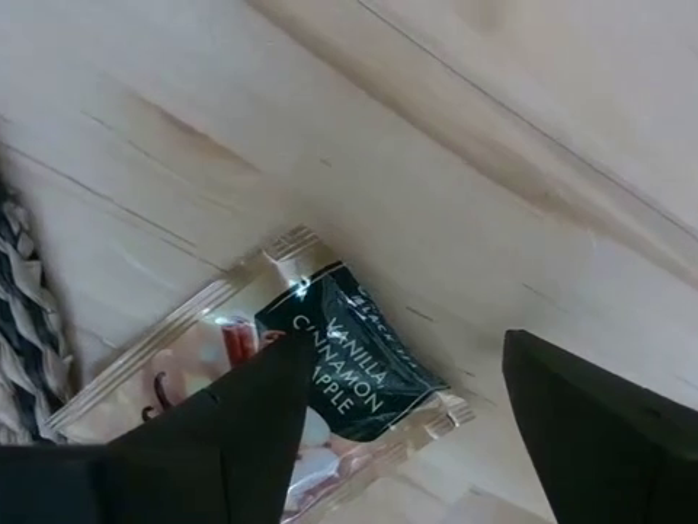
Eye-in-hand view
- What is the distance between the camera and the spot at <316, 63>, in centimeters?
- 8.7 cm
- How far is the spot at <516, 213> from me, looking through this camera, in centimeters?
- 9.8 cm
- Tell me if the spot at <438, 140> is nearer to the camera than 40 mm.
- No
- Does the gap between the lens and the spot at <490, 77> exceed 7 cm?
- Yes
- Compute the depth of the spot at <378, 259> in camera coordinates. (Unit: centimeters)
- 10.1 cm
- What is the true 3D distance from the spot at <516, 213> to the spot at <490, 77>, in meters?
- 0.028 m
